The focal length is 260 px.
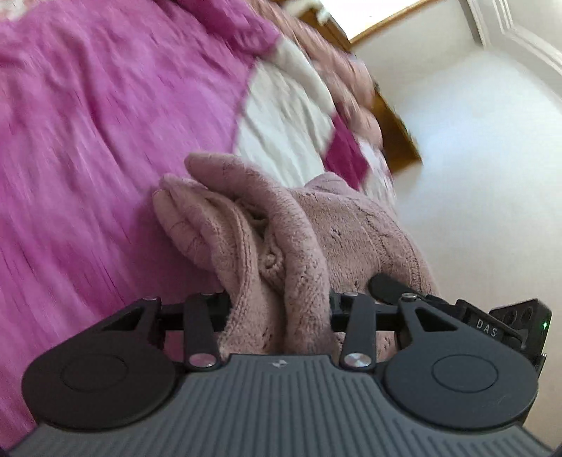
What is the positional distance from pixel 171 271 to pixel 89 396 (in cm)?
18.2

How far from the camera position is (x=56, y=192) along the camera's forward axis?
149mm

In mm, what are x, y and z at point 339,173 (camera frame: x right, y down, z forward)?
(158, -130, 701)

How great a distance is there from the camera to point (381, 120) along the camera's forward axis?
85.61 inches

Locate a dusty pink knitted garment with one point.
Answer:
[299, 239]

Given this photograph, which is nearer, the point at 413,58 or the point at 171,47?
the point at 171,47

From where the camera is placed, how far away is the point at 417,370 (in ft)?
0.17

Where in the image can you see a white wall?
(485, 158)

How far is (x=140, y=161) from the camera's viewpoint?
9.25 inches

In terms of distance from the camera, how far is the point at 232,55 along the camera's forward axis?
530 mm

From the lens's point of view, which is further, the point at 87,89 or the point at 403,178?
the point at 403,178

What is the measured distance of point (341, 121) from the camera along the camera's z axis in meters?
0.82

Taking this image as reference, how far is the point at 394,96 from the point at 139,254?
300.8 cm

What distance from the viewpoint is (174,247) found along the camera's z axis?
225mm

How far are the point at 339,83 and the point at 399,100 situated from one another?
211.4cm

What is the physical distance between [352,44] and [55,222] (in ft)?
9.31

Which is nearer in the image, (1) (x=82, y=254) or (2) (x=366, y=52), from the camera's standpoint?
(1) (x=82, y=254)

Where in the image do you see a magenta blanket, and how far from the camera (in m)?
(88, 123), 0.194 m

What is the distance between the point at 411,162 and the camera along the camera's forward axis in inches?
80.77

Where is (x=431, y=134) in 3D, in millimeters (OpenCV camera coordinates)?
(1364, -787, 2018)
